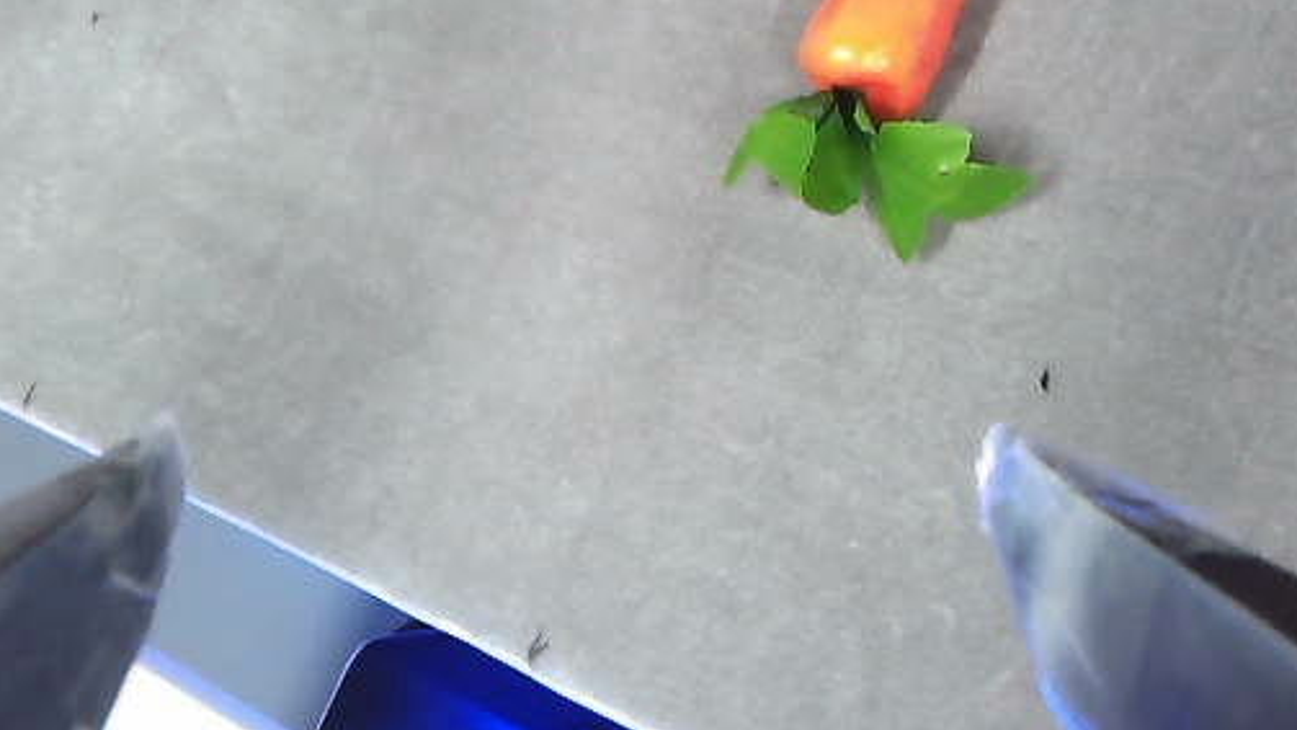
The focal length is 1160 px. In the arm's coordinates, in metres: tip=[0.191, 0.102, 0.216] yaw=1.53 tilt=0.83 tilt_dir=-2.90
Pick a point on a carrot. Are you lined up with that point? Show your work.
Carrot: pixel (877, 32)
Going straight down, the gripper lands at: (807, 632)
Error right in the image ≈ 0.036 m
Error up in the image ≈ 0.158 m
Image right, in the arm's axes = (cos(yaw), sin(yaw)) = (cos(1.53), sin(1.53)) = (0.041, 0.999)
Image up, in the arm's axes = (-sin(yaw), cos(yaw)) = (-0.999, 0.041)
Move = error right × image right + error up × image up = 0.036 × (0.041, 0.999) + 0.158 × (-0.999, 0.041) = (-0.156, 0.042) m
Goal = tip + move = (0.191, 0.102) + (-0.156, 0.042) = (0.035, 0.144) m
Length of the move = √((-0.156)² + 0.042²) = 0.162 m
Lined up (within 0.02 m)? 0.162 ≥ 0.02, so no
